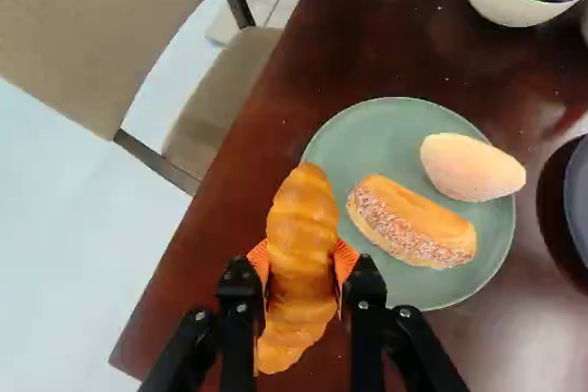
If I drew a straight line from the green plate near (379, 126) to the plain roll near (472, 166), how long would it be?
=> Somewhere around 0.117 m.
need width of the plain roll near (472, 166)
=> I'd say 0.066 m.
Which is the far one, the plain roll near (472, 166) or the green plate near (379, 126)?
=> My answer is the green plate.
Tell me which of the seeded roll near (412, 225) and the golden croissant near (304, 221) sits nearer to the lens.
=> the golden croissant
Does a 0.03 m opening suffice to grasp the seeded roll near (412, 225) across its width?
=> no
